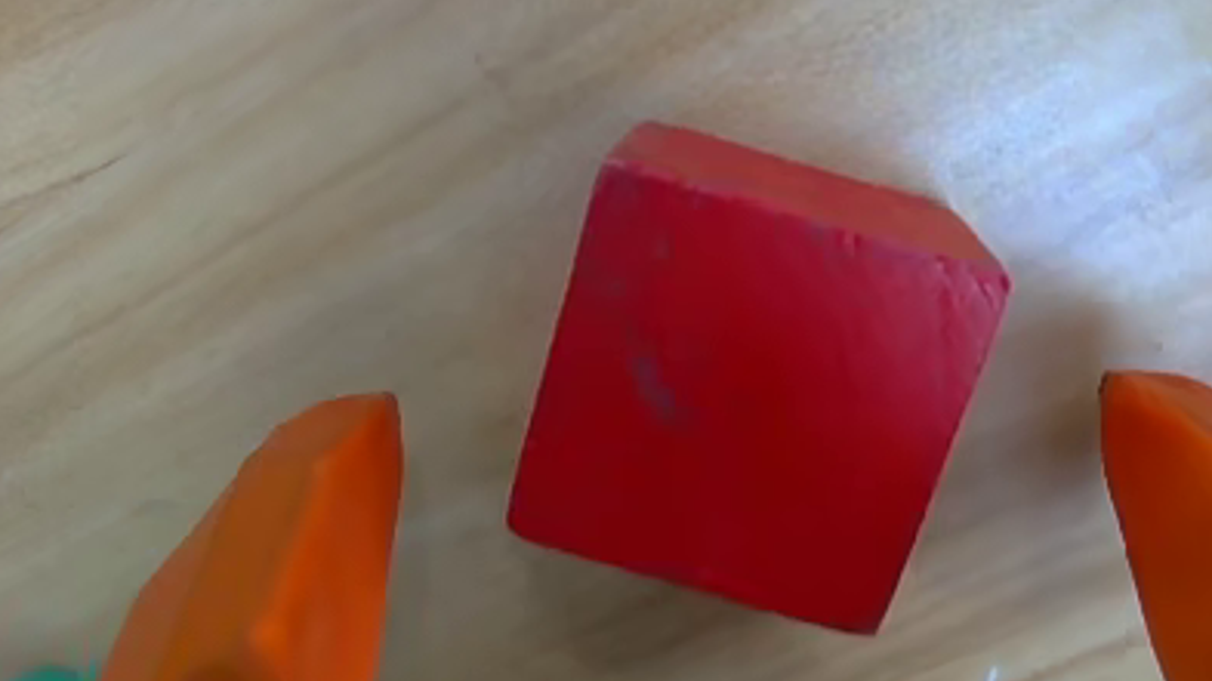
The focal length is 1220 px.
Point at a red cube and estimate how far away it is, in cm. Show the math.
Location: (775, 322)
Endpoints: (559, 320), (952, 436)
Size in the image = sqrt((952 - 559)^2 + (436 - 320)^2) = 410 px
True size ≈ 3.9 cm
Distance = focal length * true size / size in the image = 1220 * 3.9 / 410 = 11.6 cm
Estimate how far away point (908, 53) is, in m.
0.145
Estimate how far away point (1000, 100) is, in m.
0.146
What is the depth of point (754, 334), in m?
0.115
